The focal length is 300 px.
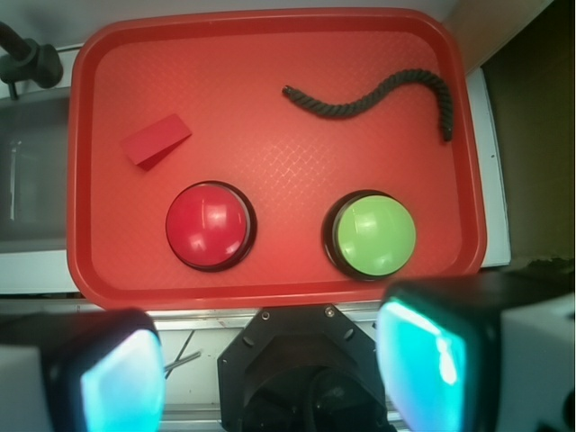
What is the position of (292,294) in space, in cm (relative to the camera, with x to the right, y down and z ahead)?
(1.8, 7.0, 28.1)

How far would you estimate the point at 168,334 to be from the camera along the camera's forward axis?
0.943 feet

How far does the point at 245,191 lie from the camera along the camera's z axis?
29.9 centimetres

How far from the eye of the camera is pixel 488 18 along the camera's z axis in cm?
25.2

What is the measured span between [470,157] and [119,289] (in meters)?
0.38

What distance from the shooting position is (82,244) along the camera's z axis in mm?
284

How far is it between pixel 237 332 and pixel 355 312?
11.7 centimetres

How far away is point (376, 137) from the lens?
0.31 metres

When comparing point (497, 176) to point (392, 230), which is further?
point (497, 176)

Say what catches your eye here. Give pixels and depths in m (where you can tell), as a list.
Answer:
- green button [374, 235]: 0.264 m
- red-domed button [208, 225]: 0.263 m
- red tray [269, 37]: 0.313 m
- small red cube [155, 140]: 0.289 m
- dark green twisted rope [378, 96]

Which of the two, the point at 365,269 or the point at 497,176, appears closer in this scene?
the point at 365,269

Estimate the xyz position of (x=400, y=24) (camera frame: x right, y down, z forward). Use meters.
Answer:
(0.140, -0.216, 0.311)

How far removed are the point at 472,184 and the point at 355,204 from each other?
13.4 cm

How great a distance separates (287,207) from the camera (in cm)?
29.9

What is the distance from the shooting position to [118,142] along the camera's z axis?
301mm

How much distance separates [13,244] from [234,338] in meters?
0.26

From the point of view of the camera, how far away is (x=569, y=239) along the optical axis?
23.9cm
